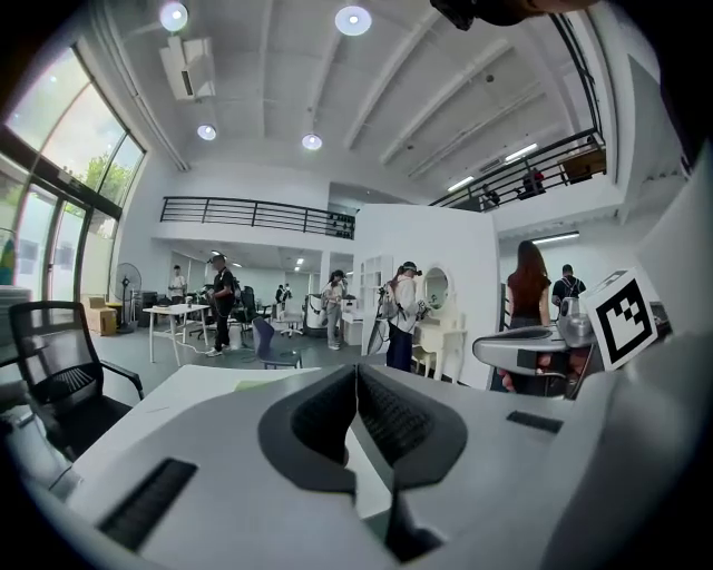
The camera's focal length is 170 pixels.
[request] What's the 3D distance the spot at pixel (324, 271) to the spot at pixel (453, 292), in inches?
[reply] Roughly 158.9 inches in a straight line.
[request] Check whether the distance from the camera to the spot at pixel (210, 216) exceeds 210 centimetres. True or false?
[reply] true
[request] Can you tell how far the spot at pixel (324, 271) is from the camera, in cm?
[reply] Roughly 541.0 centimetres.
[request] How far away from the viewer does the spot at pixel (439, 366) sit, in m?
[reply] Depth: 1.782 metres.
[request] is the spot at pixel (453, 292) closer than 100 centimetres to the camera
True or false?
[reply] false
